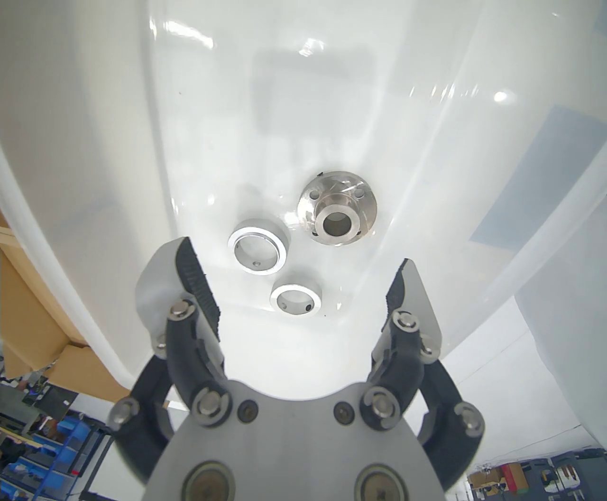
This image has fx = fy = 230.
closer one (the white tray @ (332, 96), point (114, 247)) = the white tray @ (332, 96)
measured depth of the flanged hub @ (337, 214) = 15.3 cm
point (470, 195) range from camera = 15.2 cm
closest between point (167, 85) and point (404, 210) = point (167, 85)
